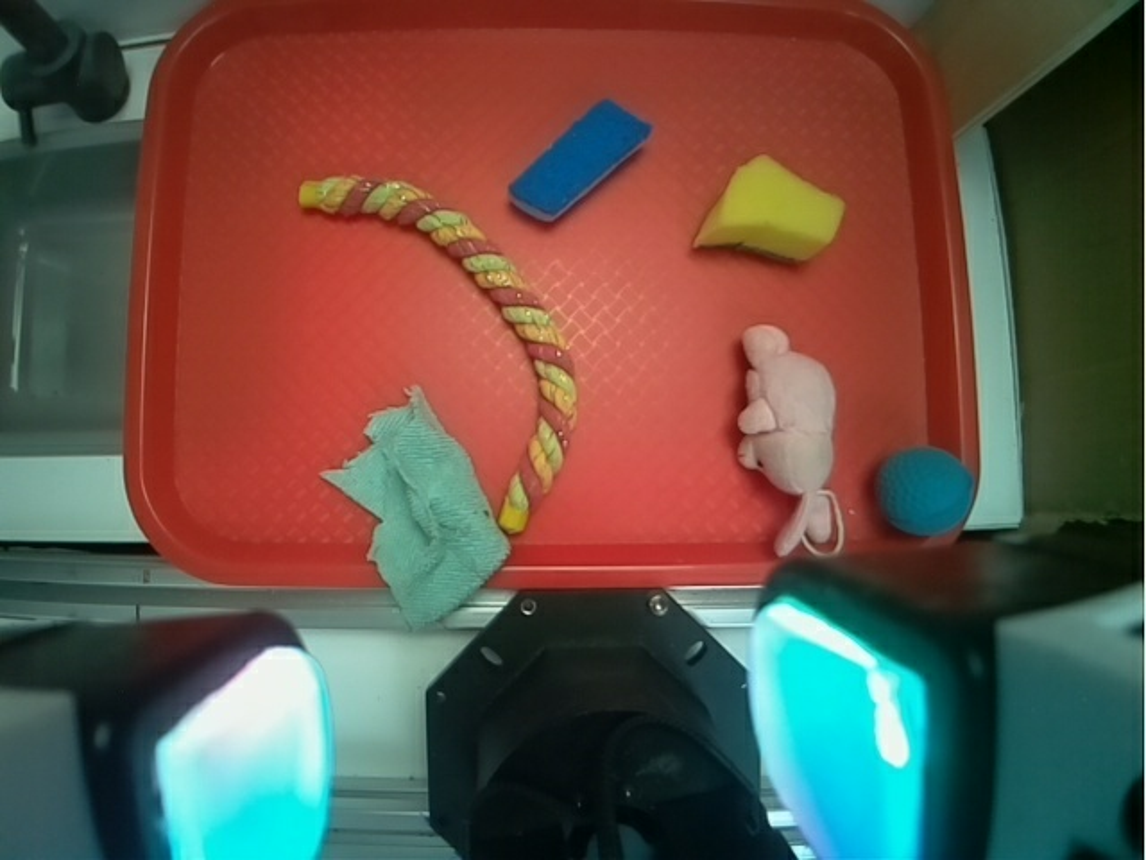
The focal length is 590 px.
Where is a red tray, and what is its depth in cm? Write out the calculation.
Location: (235, 520)
Opposite edges: (131, 293), (966, 293)
Size in the image = 966 - 131 = 835 px
Real size ~ 41.0 cm
Distance = focal length * real size / size in the image = 590 * 41.0 / 835 = 29.0 cm
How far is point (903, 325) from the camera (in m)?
0.293
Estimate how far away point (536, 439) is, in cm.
27.5
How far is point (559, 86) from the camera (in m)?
0.294
